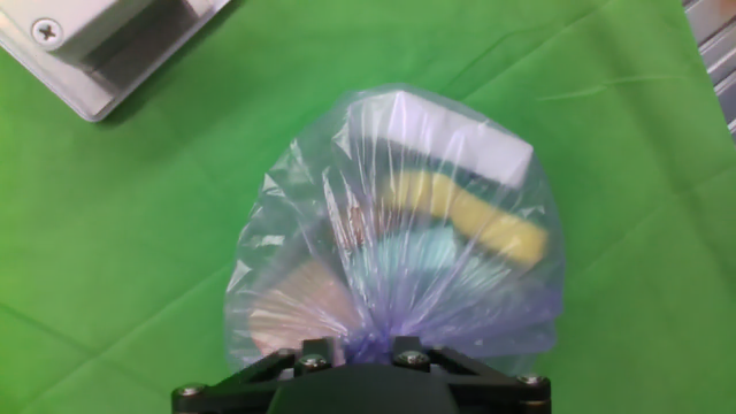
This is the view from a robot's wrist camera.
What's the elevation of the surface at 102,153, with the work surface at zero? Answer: 0.000 m.
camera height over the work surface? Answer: 0.349 m.
